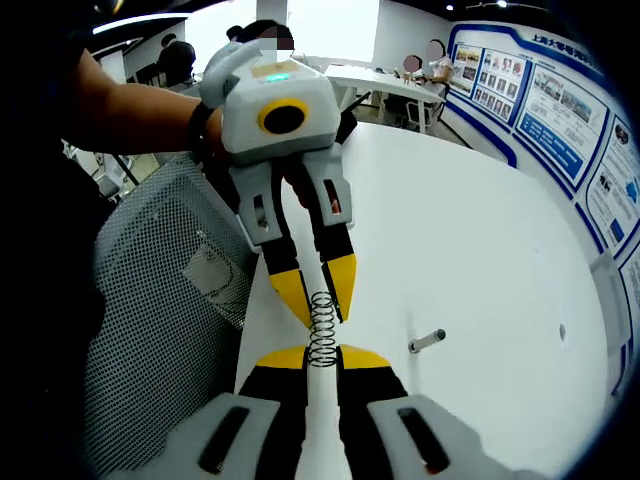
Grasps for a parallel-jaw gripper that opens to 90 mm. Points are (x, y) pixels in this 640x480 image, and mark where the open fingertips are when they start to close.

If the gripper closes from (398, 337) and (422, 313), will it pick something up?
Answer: No

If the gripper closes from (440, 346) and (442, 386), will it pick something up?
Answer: No

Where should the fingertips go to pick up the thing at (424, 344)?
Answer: [[421, 331], [428, 353]]

